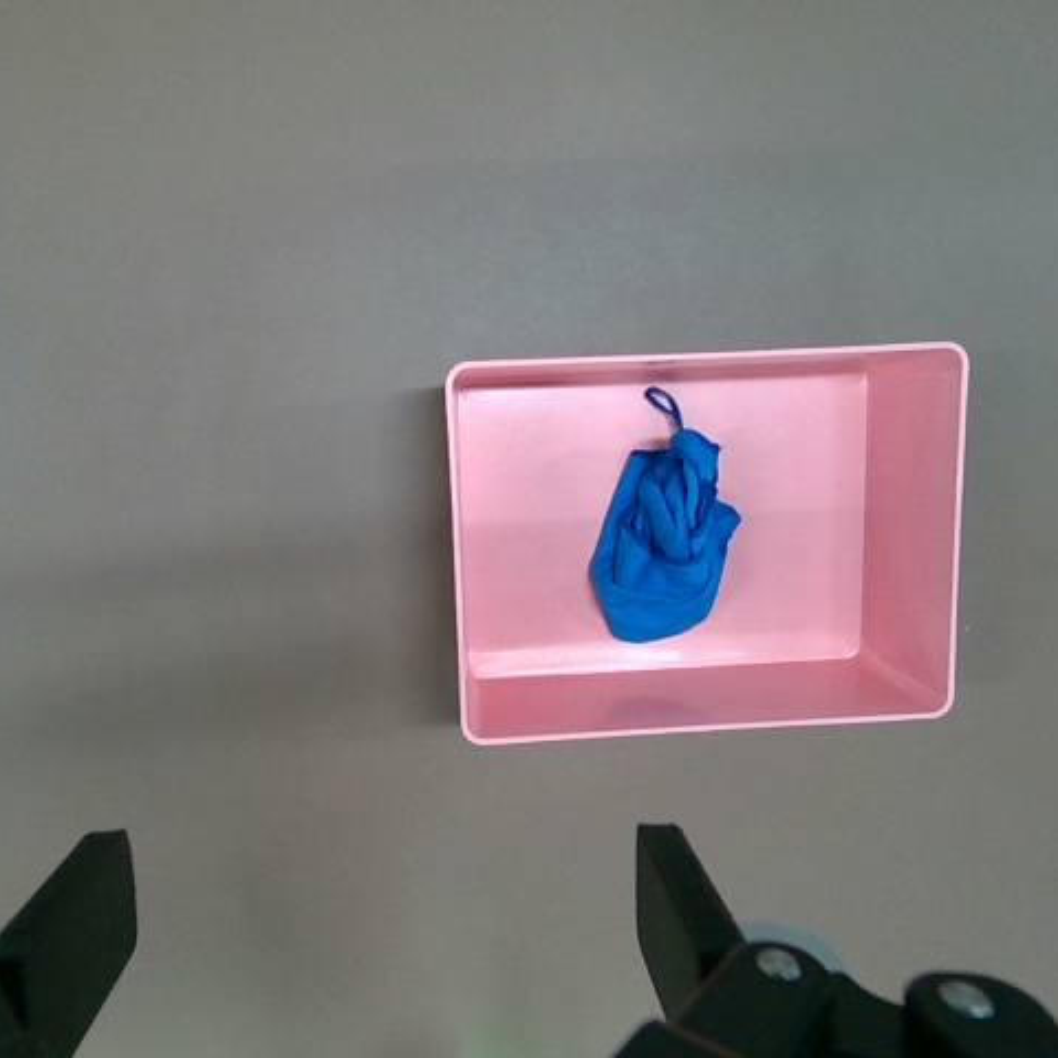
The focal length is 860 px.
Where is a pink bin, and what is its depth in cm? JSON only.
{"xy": [829, 627], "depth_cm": 63.5}
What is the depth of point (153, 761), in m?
0.640
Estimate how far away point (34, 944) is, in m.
0.115
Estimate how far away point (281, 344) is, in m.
0.594
